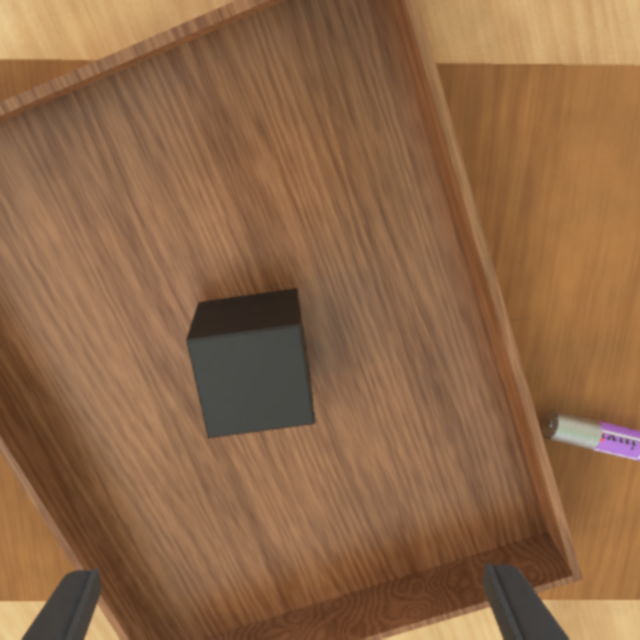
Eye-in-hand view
[INFO] fingertip proximity the battery or the tray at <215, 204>: tray
[INFO] L/R of the block w.r.t. gripper: left
[INFO] side shift to align with point <563, 308> (millimetres; positive means right): 128
